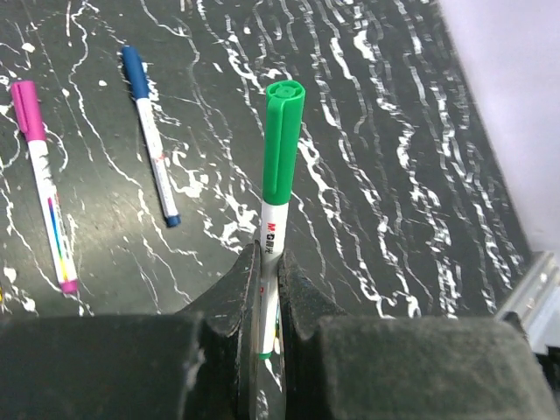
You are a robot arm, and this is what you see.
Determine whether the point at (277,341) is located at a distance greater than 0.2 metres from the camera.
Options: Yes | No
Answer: Yes
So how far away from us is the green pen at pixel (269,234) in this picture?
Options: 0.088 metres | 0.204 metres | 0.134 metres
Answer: 0.134 metres
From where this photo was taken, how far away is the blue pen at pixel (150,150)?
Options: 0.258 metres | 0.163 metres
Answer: 0.258 metres
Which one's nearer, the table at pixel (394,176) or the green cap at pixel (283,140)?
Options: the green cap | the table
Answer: the green cap
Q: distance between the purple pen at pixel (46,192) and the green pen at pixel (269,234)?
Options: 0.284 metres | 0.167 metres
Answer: 0.167 metres
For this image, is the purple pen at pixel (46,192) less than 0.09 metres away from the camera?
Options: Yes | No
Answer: No
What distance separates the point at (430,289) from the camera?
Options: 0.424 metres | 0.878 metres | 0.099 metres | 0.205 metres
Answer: 0.424 metres
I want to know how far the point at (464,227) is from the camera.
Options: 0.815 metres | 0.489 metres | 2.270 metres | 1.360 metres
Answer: 0.489 metres
